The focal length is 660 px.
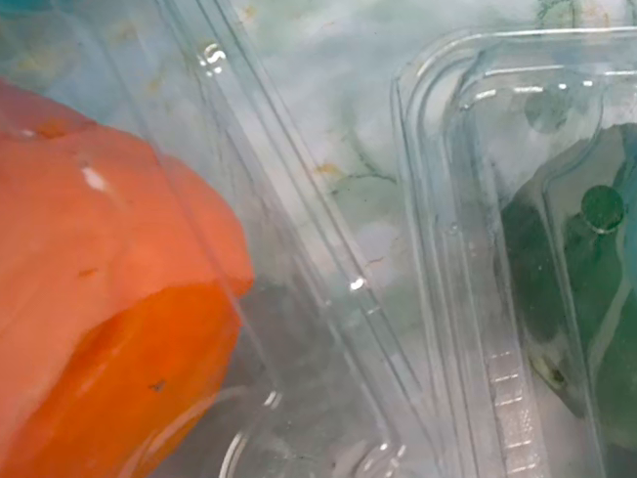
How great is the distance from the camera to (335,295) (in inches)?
7.20

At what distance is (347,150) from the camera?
0.19 m

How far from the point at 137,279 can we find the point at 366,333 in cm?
7.2

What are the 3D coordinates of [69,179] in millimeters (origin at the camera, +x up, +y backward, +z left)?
(9, -126, 37)

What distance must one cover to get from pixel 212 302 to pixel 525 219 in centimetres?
8.4

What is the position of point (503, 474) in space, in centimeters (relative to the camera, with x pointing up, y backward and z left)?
(-5.9, -16.9, -4.8)

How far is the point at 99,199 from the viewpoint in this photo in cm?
12.6

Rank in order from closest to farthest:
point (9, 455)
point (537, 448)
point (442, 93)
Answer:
point (9, 455) → point (537, 448) → point (442, 93)

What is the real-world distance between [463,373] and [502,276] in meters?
0.03

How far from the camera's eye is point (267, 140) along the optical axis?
19.4 cm

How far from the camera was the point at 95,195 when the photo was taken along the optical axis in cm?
12.6

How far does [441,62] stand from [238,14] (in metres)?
0.06

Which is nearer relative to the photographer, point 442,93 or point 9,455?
point 9,455

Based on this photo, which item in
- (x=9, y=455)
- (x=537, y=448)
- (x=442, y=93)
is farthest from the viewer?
(x=442, y=93)

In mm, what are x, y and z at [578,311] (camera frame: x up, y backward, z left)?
(-16, -149, -61)

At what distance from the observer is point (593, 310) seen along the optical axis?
0.471ft

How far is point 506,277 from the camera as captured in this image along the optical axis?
0.18 metres

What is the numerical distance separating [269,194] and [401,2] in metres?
0.07

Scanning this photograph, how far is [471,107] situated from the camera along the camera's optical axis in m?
0.20

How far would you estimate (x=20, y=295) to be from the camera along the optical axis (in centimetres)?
12.0

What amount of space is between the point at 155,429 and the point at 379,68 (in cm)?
11.3
